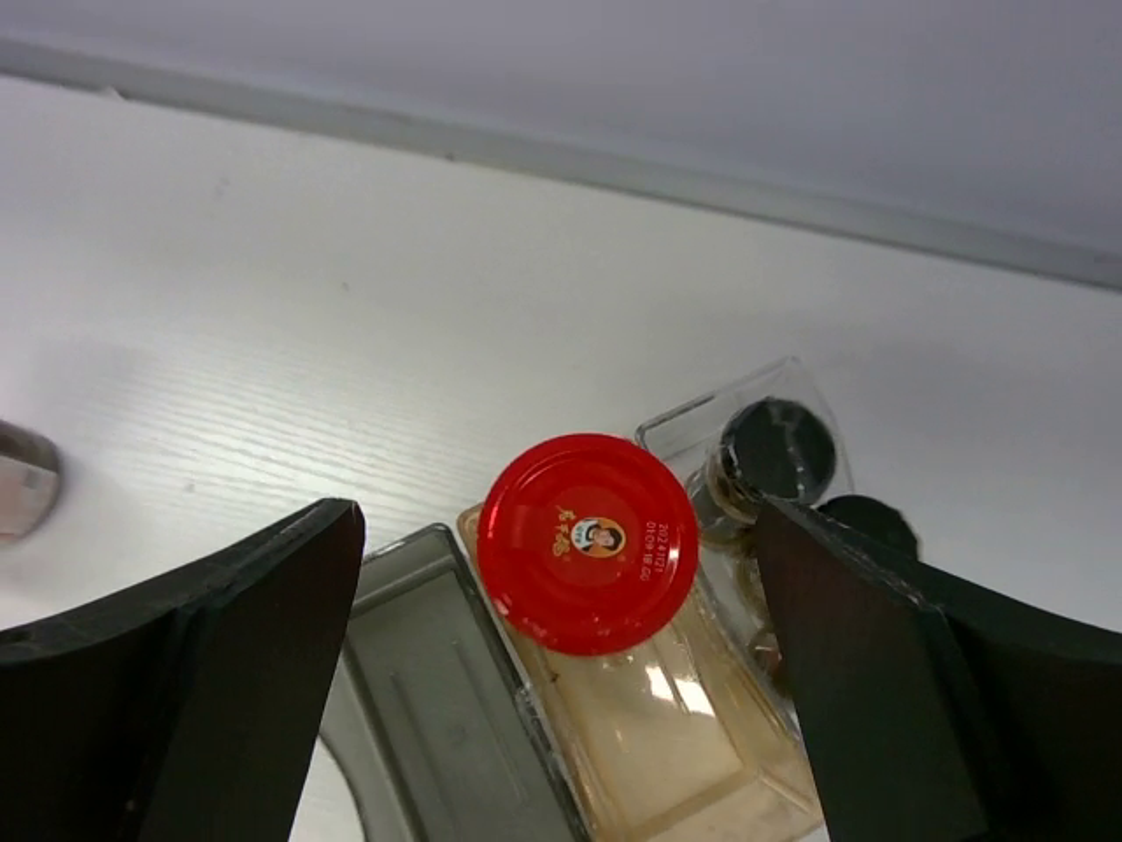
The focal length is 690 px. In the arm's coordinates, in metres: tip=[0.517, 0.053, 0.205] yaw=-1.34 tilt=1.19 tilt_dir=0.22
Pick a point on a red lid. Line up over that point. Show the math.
Red lid: pixel (589, 542)
Where the gripper would land: (553, 551)
Error right in the image ~ 0.011 m
Error up in the image ~ 0.003 m
Image right, in the arm's axes = (cos(yaw), sin(yaw)) = (cos(-1.34), sin(-1.34)) = (0.229, -0.973)
Image up, in the arm's axes = (-sin(yaw), cos(yaw)) = (0.973, 0.229)
Move = error right * image right + error up * image up = 0.011 * (0.229, -0.973) + 0.003 * (0.973, 0.229) = (0.005, -0.010) m
New position = tip + move = (0.517, 0.053) + (0.005, -0.010) = (0.522, 0.043) m
Distance to move = sqrt(0.005**2 + (-0.010)**2) = 0.011 m
Lined up already (within 0.02 m)? 0.011 < 0.02, so yes
